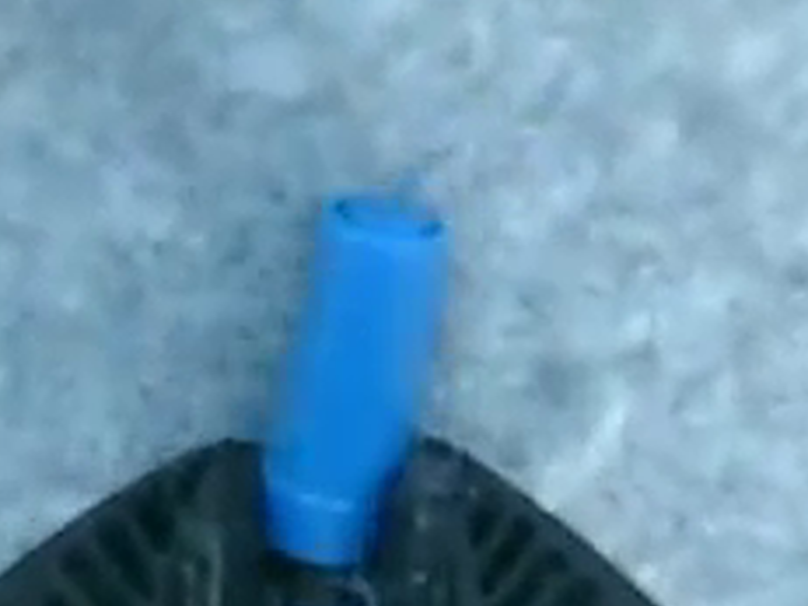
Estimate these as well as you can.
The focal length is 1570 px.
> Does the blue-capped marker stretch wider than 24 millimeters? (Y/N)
N.
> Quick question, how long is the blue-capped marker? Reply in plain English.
27 millimeters.
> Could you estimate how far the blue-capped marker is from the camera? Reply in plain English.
I'd estimate 110 millimeters.
